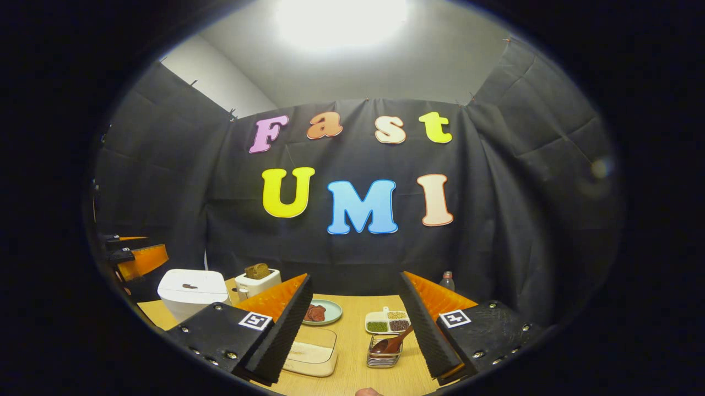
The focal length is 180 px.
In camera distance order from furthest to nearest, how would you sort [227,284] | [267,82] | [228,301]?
[267,82], [227,284], [228,301]

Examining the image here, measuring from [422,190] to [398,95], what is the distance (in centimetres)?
222.1

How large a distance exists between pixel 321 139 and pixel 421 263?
956mm

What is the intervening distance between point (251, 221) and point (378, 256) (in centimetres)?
72.3

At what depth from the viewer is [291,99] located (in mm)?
2465

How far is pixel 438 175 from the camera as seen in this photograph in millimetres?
874

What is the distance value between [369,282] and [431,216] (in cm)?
48.8

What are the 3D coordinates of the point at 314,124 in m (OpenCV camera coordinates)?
(-0.252, -0.559, 1.025)

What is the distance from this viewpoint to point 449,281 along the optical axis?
0.451 meters

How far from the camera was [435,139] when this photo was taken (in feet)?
3.053

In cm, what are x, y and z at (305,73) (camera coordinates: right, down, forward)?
(-71.0, -213.9, 188.8)

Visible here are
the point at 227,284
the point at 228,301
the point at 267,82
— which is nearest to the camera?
the point at 228,301

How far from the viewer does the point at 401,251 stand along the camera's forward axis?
2.671ft

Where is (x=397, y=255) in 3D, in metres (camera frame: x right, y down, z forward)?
(0.214, 0.302, 0.812)

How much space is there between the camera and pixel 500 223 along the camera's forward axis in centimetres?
61.7

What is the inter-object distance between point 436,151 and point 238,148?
129.8 centimetres

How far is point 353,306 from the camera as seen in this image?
62.3cm

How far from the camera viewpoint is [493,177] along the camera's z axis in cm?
71.4

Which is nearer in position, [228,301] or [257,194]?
[228,301]

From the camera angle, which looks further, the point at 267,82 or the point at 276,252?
the point at 267,82

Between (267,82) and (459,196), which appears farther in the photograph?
(267,82)

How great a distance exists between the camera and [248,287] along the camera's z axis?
1.548 feet

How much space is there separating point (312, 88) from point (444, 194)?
104.83 inches
